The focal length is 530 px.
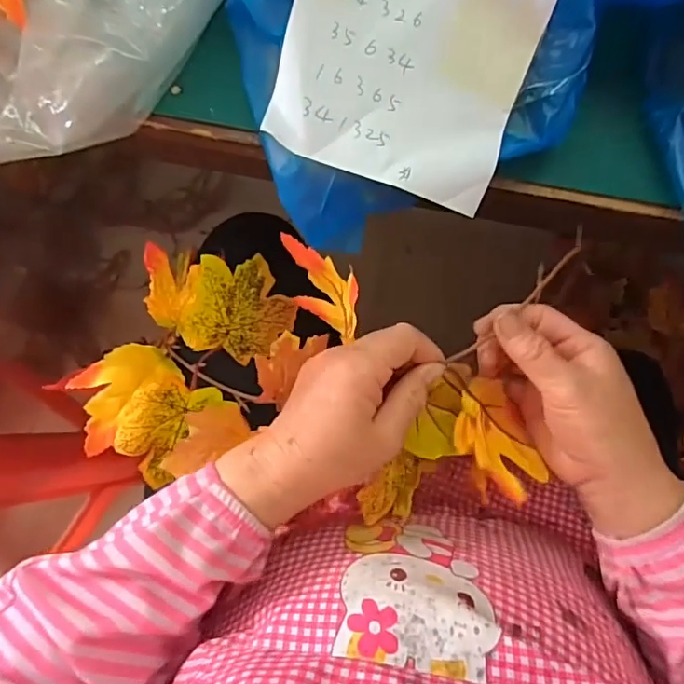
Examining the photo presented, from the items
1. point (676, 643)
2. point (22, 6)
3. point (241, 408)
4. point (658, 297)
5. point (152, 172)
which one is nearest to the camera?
point (676, 643)

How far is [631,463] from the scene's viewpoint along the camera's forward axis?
0.974 ft

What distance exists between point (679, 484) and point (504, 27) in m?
0.279

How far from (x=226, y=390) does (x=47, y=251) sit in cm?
79.2

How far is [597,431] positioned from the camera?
0.297m

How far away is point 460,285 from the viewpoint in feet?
3.766

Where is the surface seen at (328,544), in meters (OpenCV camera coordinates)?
(-0.008, 0.122, 0.320)

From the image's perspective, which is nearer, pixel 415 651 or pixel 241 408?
pixel 415 651

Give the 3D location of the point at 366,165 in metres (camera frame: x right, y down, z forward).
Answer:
(0.014, -0.102, 0.308)

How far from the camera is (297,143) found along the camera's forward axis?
30.0 centimetres

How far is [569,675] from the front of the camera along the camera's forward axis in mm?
232

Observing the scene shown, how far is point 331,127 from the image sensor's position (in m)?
0.303

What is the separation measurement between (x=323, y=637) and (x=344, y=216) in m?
0.238

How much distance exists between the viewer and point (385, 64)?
30.7cm

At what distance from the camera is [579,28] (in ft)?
1.005

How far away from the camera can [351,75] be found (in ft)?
0.994

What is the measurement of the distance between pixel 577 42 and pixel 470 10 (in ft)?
0.213

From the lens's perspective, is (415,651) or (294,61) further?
(294,61)

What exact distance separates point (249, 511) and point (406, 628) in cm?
9.8

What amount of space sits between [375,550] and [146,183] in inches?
39.59

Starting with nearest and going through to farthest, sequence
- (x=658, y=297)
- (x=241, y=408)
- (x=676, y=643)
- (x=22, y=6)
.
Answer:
1. (x=676, y=643)
2. (x=22, y=6)
3. (x=241, y=408)
4. (x=658, y=297)

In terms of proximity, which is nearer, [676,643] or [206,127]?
[676,643]

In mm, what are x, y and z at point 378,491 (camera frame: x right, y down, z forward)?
(23, 93, 331)
